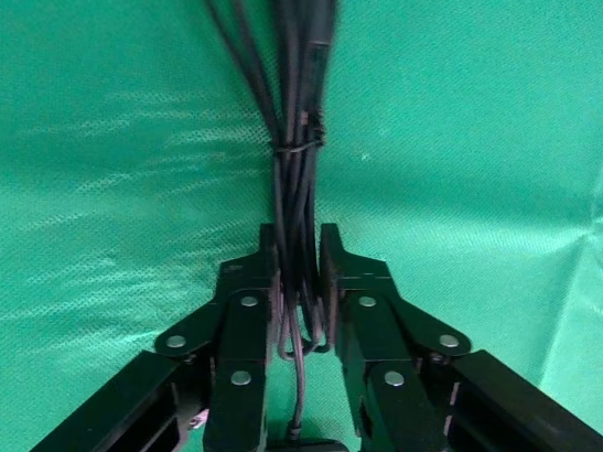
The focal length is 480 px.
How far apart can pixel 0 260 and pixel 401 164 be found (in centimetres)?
12.2

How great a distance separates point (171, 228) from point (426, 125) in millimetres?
88

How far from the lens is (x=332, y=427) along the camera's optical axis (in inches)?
7.08

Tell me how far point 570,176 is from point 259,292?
139 mm

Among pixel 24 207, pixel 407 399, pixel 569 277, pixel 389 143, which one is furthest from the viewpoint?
pixel 569 277

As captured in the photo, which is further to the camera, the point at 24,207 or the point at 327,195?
the point at 327,195

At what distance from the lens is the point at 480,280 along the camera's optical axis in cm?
18.5

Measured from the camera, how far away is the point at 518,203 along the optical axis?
7.21 inches

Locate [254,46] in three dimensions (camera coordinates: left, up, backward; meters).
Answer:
(0.013, 0.050, -0.135)

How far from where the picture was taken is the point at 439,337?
102mm

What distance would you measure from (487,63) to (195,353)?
0.132 m

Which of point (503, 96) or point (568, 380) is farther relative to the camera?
point (568, 380)

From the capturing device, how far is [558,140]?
18.2 centimetres

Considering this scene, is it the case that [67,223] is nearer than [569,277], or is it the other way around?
[67,223]

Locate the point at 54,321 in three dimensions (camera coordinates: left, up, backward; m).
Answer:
(0.072, -0.028, -0.135)

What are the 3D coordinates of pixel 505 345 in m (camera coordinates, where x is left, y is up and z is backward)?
(-0.083, -0.049, -0.200)

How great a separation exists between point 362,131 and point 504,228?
7.2 cm

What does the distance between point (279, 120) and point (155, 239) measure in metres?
0.051

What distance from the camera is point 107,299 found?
139 millimetres

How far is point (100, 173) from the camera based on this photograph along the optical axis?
12.7 centimetres

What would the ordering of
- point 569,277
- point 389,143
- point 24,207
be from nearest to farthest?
point 24,207
point 389,143
point 569,277

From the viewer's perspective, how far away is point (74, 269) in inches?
5.15

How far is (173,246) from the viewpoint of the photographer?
143mm
